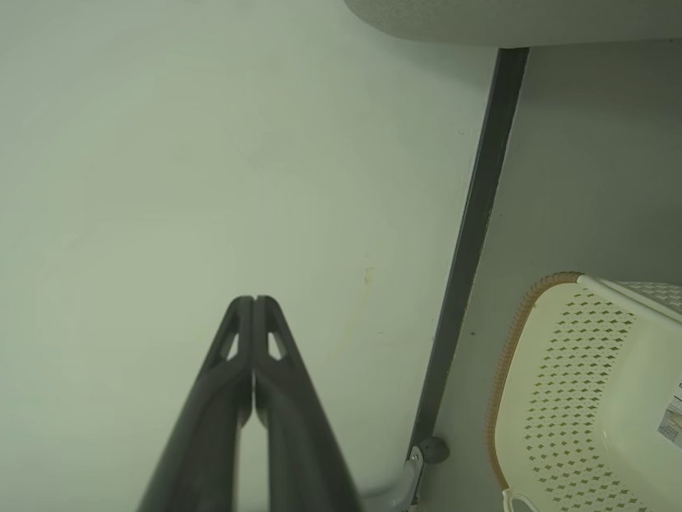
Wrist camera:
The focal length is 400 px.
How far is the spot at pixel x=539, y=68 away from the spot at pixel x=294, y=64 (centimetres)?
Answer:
35.6 centimeters
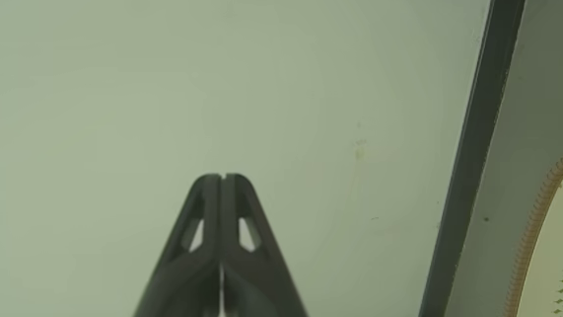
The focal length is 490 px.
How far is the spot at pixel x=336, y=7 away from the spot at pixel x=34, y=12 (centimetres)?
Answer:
37.1 centimeters
